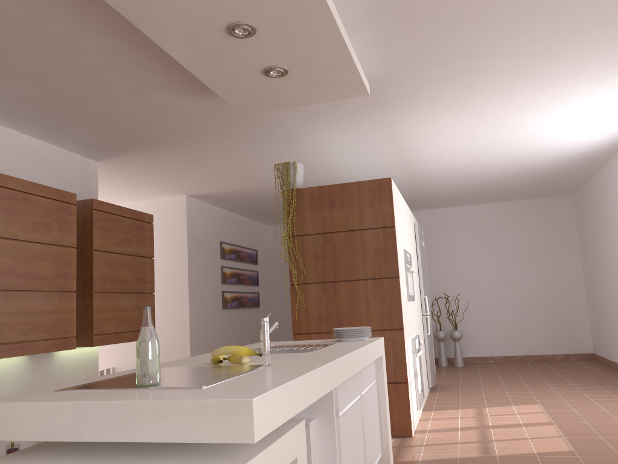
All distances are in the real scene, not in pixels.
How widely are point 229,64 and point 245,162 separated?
2464 millimetres

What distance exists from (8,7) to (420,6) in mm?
2014

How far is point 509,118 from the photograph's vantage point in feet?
14.9

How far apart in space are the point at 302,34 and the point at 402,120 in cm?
194

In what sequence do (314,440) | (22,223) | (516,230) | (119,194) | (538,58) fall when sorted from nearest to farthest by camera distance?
(314,440) → (538,58) → (22,223) → (119,194) → (516,230)

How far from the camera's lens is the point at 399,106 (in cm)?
412

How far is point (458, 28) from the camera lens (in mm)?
2992

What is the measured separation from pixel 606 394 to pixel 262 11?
4928mm

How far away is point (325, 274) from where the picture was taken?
171 inches

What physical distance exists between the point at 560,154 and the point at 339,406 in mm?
4745

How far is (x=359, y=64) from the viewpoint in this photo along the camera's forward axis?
3.20 m

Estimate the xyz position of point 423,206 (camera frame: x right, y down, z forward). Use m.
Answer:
(1.83, -0.40, 8.56)

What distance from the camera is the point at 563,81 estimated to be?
3.83 meters

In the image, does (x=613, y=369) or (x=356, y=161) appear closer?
(x=356, y=161)

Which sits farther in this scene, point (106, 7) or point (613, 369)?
point (613, 369)

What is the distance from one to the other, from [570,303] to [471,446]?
208 inches

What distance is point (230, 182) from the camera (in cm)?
622

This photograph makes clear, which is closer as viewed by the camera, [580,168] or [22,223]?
[22,223]

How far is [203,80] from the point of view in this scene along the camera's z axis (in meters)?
3.14

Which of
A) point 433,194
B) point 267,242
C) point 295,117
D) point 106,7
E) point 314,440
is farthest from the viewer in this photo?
point 267,242

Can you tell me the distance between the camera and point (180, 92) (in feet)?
11.9

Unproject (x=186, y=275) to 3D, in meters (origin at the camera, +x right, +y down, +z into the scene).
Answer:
(-1.50, 0.54, 6.59)

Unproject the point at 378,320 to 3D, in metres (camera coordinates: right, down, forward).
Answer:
(0.54, 0.69, 4.18)
